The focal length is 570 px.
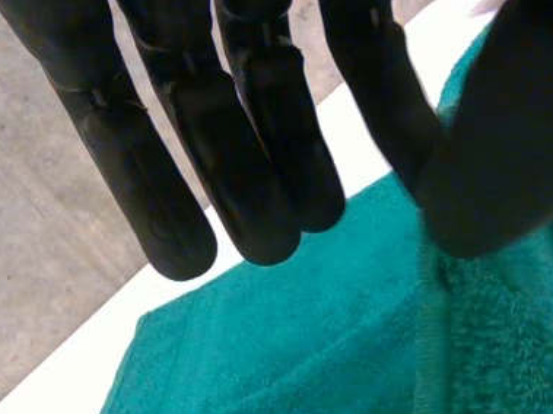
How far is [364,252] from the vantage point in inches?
14.24

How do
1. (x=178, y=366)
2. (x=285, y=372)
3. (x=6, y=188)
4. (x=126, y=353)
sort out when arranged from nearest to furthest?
(x=285, y=372) → (x=178, y=366) → (x=126, y=353) → (x=6, y=188)

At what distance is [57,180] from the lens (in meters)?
0.639

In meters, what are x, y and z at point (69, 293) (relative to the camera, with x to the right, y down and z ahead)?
(-0.224, 0.095, 0.640)

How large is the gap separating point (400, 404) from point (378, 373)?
27 mm

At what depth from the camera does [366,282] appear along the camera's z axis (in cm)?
33.1

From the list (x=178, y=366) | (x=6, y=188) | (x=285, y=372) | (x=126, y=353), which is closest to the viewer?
(x=285, y=372)

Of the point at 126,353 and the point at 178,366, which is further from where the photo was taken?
the point at 126,353

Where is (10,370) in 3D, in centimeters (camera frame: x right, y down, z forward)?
(-27.4, 17.1, 60.7)

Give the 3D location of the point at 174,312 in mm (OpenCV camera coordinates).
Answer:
(-85, 89, 485)

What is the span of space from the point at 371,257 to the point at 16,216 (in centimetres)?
42.1

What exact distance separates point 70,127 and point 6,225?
0.402 ft

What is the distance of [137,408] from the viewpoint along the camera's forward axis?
1.245ft

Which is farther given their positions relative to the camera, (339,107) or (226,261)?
(339,107)

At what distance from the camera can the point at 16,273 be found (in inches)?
24.21

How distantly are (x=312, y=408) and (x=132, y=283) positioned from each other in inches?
16.65

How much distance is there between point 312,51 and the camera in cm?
80.6

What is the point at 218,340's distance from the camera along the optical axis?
15.38 inches

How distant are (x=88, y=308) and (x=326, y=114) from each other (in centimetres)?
36.5

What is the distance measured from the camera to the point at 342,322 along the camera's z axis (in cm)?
31.3

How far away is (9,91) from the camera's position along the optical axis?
2.031 ft

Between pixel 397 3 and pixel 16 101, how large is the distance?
1.826 feet

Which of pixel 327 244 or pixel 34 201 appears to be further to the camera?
pixel 34 201
